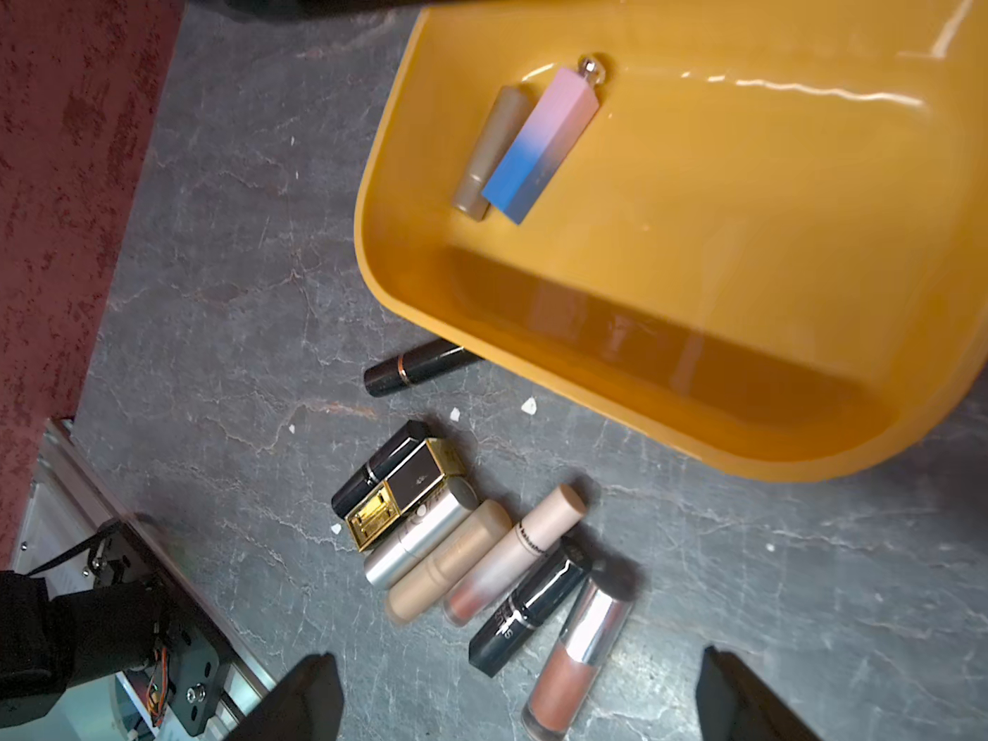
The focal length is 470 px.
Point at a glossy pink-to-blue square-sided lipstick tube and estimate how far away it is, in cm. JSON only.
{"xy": [566, 107], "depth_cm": 23.4}
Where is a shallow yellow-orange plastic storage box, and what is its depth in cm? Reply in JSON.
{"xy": [763, 268], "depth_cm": 20.4}
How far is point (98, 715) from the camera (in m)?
0.428
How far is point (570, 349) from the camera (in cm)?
24.3
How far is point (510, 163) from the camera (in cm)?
24.6
